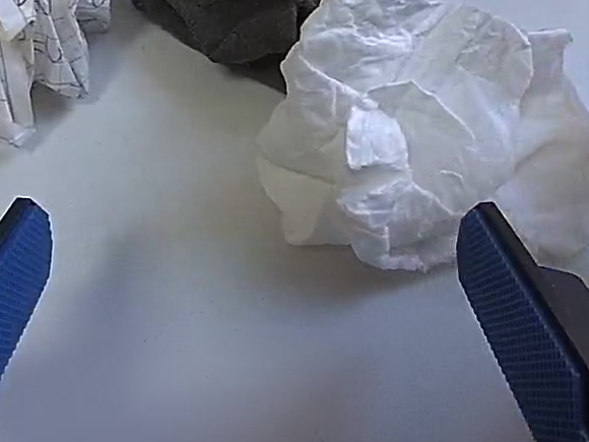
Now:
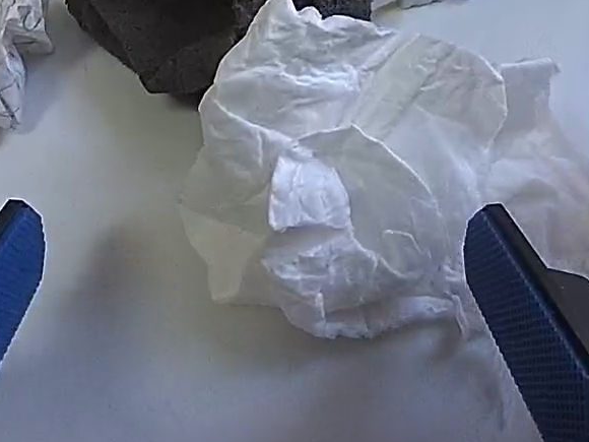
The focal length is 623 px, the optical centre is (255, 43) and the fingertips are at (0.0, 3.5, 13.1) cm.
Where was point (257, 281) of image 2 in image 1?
[329, 221]
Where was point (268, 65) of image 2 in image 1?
[344, 26]
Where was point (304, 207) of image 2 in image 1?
[374, 150]
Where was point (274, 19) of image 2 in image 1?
out of view
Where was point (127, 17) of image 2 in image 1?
out of view
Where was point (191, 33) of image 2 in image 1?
[249, 8]
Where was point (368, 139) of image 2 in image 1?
[423, 92]
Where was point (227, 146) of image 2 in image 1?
[308, 97]
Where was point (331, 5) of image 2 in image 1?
out of view
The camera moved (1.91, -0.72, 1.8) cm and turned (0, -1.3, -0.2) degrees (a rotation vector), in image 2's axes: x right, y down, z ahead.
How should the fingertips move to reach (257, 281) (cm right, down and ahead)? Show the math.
Match in image 1: (329, 221)
Lens distortion: large, but it mostly cancels out here
Corrected for the turn = (329, 221) rotated by (0, 1.3, 0.2) degrees = (343, 222)
Disparity in x = 343 - 257 = 86 px
Pixels from centre = 343 - 255 = 88 px
Depth = (focal length * move right - pixels from centre * move ahead) / disparity = (623 * 1.91 - 88 * 1.8) / 86 = (1189.93 - 158.4) / 86 = 1031.53 / 86 = 12.0 cm
Right of the camera ~ 0.0 cm
Down from the camera ~ 4.8 cm
From the fingertips = (right, down, depth) - fingertips = (0.0, 4.8, 12.0) - (0.0, 3.5, 13.1) = (0.0, 1.3, -1.1) cm
If I closed now, would that point be between the fingertips? maybe
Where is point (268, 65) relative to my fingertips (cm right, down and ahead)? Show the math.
Match in image 1: (344, 26)
Lens distortion: small
Corrected for the turn = (344, 26) rotated by (0, 1.3, 0.2) degrees = (359, 26)
Disparity in x = 359 - 268 = 91 px
Pixels from centre = 359 - 255 = 104 px
Depth = (focal length * move right - pixels from centre * move ahead) / disparity = (623 * 1.91 - 104 * 1.8) / 91 = (1189.93 - 187.2) / 91 = 1002.73 / 91 = 11.0 cm
Right of the camera = (x - centre x) * depth / focal length = (268 - 255) * 11.0 / 623 = 0.2 cm
Down from the camera = (y - centre y) * depth / focal length = (65 - 43) * 11.0 / 623 = 0.4 cm
From the fingertips = (right, down, depth) - fingertips = (0.2, 0.4, 11.0) - (0.0, 3.5, 13.1) = (0.2, -3.1, -2.1) cm
If I closed now, would that point be between the fingertips? no
